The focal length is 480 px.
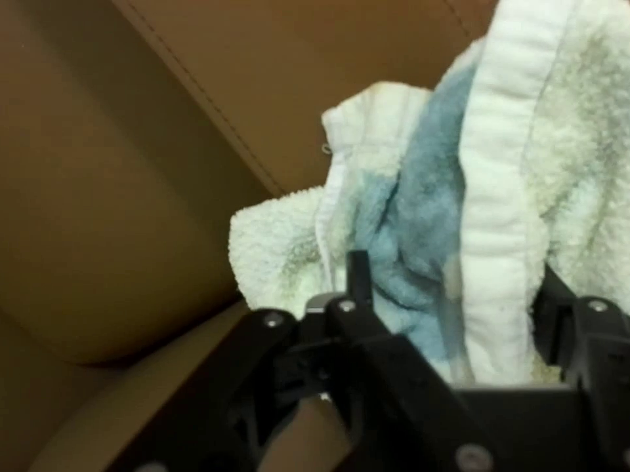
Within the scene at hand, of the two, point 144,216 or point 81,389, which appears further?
point 81,389

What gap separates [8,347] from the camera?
63.9 centimetres

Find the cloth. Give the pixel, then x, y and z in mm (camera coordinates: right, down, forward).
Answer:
[507,196], at (55, -11, 132)

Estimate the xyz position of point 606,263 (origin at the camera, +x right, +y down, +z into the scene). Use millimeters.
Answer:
(88, 8, 138)

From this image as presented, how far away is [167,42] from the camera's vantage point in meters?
0.184

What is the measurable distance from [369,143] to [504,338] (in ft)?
0.256

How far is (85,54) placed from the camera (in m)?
0.427

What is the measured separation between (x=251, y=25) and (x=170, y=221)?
1.180ft

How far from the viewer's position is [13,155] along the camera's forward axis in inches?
19.66

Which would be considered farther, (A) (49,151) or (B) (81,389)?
(B) (81,389)

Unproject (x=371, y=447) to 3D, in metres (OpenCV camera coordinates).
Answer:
(0.010, 0.036, 0.082)

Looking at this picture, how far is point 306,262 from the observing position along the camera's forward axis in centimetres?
17.9

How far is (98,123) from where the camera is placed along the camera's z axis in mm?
458

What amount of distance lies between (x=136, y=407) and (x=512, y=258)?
535 mm

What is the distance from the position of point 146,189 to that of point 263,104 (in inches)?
13.13

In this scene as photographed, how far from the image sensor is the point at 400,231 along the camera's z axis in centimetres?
16.4

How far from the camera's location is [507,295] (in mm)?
135

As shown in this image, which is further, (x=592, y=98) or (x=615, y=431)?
(x=592, y=98)
